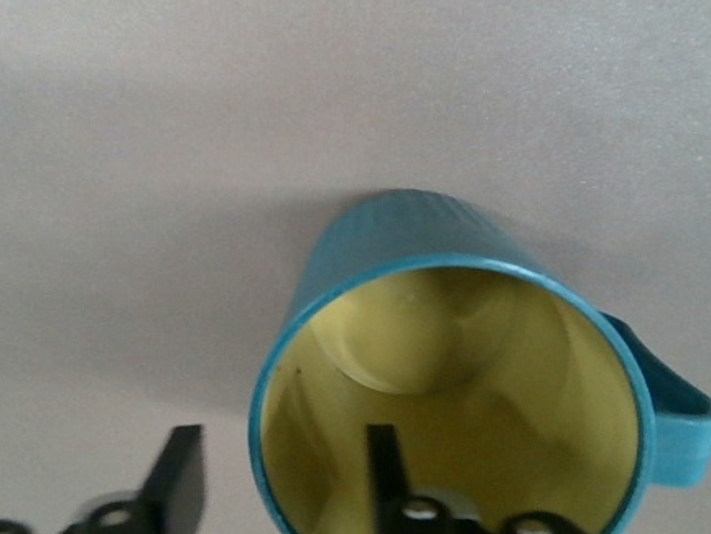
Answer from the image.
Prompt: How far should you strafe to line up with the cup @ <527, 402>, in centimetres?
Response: I'd say 7.0 centimetres to the right.

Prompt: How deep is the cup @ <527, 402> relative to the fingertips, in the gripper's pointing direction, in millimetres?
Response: 21 millimetres or so.

